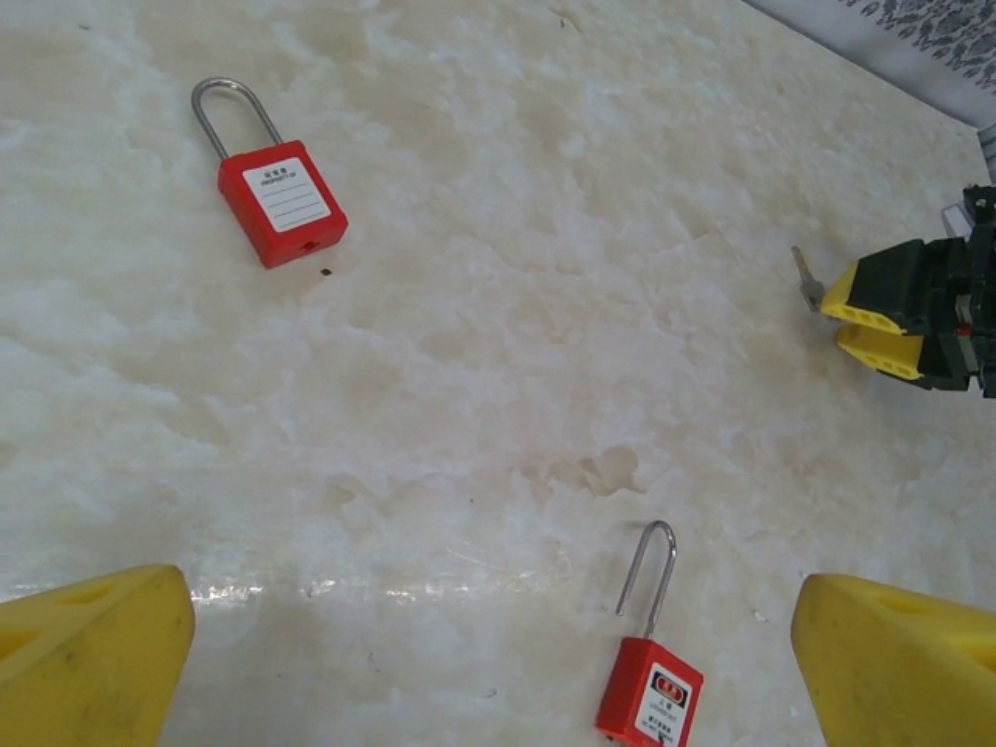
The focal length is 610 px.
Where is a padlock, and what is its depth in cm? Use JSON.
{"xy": [274, 190], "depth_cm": 26.3}
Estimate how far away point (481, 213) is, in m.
0.34
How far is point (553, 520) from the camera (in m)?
0.31
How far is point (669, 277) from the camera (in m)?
0.40
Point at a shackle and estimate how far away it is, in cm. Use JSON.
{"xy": [206, 84], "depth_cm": 27.5}
